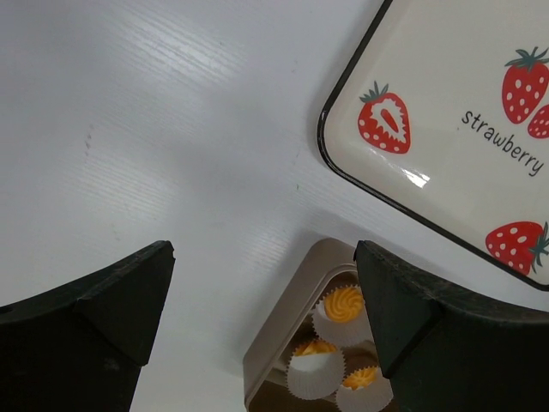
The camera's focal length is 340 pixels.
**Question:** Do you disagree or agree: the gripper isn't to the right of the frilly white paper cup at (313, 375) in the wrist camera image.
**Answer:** Agree.

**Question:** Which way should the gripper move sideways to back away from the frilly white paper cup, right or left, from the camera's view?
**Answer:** Left.

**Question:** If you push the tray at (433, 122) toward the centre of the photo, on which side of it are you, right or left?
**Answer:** Right.

